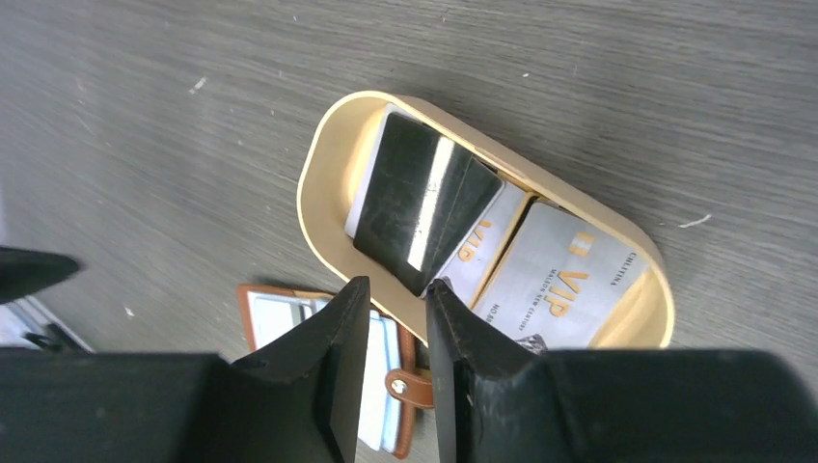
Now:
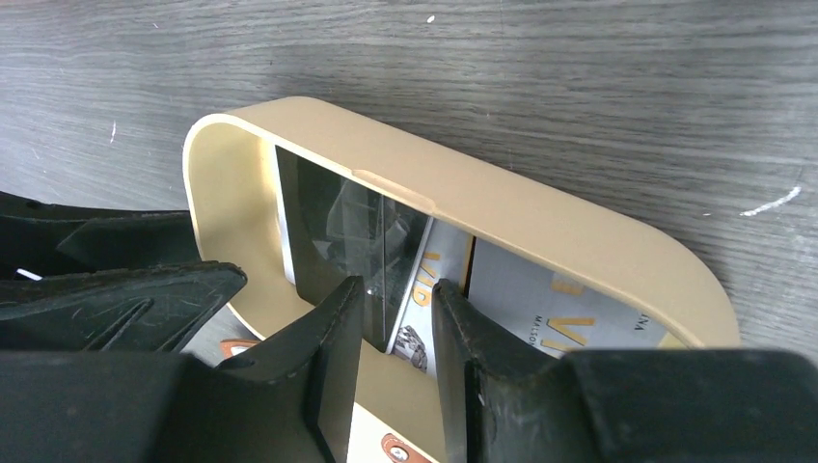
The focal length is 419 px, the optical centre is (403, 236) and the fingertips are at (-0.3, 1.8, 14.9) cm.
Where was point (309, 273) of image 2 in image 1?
[369, 230]
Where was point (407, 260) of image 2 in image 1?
[466, 223]
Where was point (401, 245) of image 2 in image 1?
[466, 211]
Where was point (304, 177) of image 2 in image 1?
[401, 152]
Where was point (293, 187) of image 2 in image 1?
[387, 157]
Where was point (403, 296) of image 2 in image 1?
[452, 252]
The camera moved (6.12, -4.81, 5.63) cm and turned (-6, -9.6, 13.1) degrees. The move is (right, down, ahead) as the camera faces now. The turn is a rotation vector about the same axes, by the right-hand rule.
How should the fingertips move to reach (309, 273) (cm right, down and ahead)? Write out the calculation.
In image 1: (369, 230)
Lens distortion: small
With the camera's turn undone = (369, 230) rotated by (6, 9.6, -13.1) degrees = (433, 186)
Parallax in x = 433 - 309 = 124 px
Pixels from centre = 433 - 403 = 30 px
Depth = (focal length * move right - pixels from centre * move ahead) / parallax = (419 * 6.12 - 30 * 5.63) / 124 = (2564.28 - 168.9) / 124 = 2395.38 / 124 = 19.3 cm
Right of the camera = (x - centre x) * depth / focal length = (309 - 403) * 19.3 / 419 = -4.3 cm
Down from the camera = (y - centre y) * depth / focal length = (273 - 236) * 19.3 / 419 = 1.7 cm
From the fingertips = (right, down, depth) - fingertips = (-4.3, 1.7, 19.3) - (-0.3, 1.8, 14.9) = (-4.0, -0.1, 4.4) cm
Is that point where the fingertips would close? no
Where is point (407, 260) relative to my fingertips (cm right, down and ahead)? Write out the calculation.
In image 1: (466, 223)
Lens distortion: small
With the camera's turn undone = (466, 223) rotated by (6, 9.6, -13.1) degrees = (531, 155)
Parallax in x = 531 - 407 = 124 px
Pixels from centre = 531 - 403 = 128 px
Depth = (focal length * move right - pixels from centre * move ahead) / parallax = (419 * 6.12 - 128 * 5.63) / 124 = (2564.28 - 720.64) / 124 = 1843.64 / 124 = 14.9 cm
Right of the camera = (x - centre x) * depth / focal length = (407 - 403) * 14.9 / 419 = 0.1 cm
Down from the camera = (y - centre y) * depth / focal length = (260 - 236) * 14.9 / 419 = 0.9 cm
From the fingertips = (right, down, depth) - fingertips = (0.1, 0.9, 14.9) - (-0.3, 1.8, 14.9) = (0.4, -0.9, 0.0) cm
Is that point where the fingertips would close? maybe
